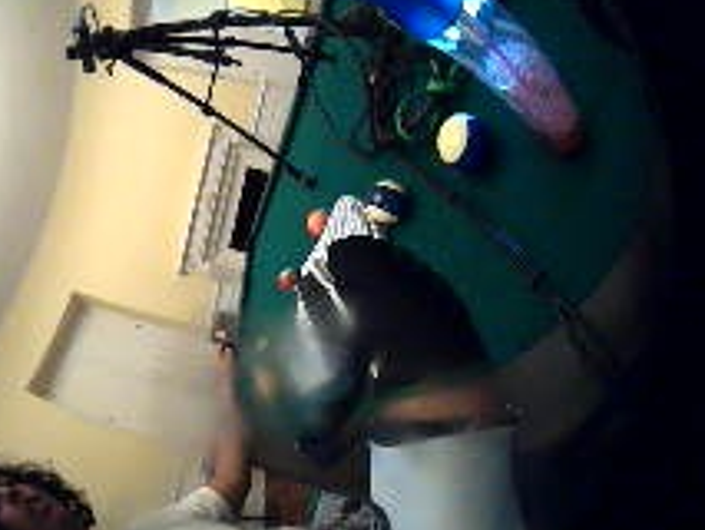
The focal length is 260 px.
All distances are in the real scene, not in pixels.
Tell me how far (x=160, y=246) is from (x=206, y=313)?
3.450 feet

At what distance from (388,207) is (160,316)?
3392 millimetres

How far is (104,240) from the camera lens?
218.3 cm

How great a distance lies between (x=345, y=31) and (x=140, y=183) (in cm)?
324.9

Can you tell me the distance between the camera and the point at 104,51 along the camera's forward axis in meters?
0.275

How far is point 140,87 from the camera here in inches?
79.82

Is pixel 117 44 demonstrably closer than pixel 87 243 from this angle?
Yes

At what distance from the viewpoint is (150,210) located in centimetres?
241.0

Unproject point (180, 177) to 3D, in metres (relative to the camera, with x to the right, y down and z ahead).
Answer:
(-2.013, -1.072, 2.493)

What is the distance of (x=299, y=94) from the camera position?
3.220 feet

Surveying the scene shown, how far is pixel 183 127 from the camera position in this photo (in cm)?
238.5

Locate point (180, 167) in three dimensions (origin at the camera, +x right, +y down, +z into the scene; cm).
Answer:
(-200.8, -120.1, 246.9)

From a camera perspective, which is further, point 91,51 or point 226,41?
point 226,41

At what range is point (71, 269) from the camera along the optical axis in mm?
1962

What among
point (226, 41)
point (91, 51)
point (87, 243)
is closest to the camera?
point (91, 51)

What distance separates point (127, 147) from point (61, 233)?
158.2 cm

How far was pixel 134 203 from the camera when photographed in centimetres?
230.4

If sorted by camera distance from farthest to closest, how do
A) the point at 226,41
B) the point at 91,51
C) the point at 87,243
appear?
the point at 87,243, the point at 226,41, the point at 91,51

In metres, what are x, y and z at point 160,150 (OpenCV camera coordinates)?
(-2.256, -1.428, 2.325)

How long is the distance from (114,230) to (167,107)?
5.970 feet

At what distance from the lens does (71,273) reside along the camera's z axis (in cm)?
196.4

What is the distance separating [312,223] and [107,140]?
358.8 centimetres
